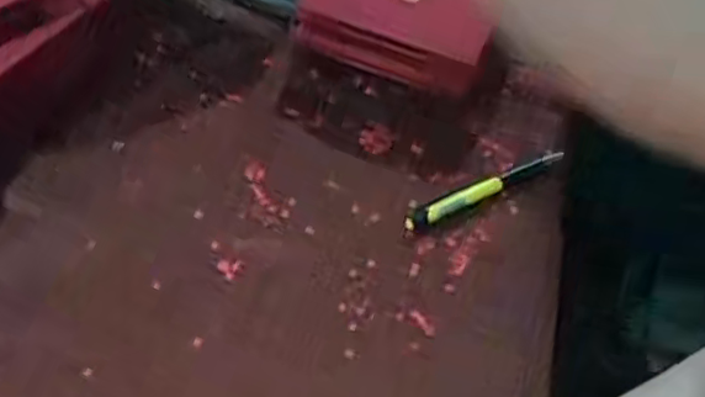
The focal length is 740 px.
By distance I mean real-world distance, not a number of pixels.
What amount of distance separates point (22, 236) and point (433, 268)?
267mm

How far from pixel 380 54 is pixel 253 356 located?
24.9cm

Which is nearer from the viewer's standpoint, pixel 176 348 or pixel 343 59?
pixel 176 348

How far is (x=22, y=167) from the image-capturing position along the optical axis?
49.6cm

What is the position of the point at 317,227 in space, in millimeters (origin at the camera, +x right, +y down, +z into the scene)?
(-23, 19, 496)

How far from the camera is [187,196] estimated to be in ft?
1.640

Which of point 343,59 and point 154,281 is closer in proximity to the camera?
point 154,281

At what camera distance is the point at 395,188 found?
516 mm

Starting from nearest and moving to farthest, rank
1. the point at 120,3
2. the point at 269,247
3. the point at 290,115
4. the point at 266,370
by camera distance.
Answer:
the point at 266,370
the point at 269,247
the point at 290,115
the point at 120,3

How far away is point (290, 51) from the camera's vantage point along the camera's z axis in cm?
60.0

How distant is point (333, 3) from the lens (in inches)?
21.08

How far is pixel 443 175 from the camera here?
20.92 inches

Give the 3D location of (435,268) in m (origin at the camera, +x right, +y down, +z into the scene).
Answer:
(0.054, 0.045, 0.483)

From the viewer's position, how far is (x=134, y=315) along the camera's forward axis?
45.4cm

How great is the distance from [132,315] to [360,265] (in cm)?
14.4

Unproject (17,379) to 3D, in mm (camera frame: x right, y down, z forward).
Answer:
(-195, 105, 433)

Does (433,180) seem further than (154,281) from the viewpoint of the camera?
Yes

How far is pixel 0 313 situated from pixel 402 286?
24.9 centimetres

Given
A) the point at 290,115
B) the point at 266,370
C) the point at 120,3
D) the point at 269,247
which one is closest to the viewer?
the point at 266,370

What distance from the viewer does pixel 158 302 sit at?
45.9 cm

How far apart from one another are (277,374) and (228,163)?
0.154 meters

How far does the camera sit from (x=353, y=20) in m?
0.544

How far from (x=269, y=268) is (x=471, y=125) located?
0.702 feet
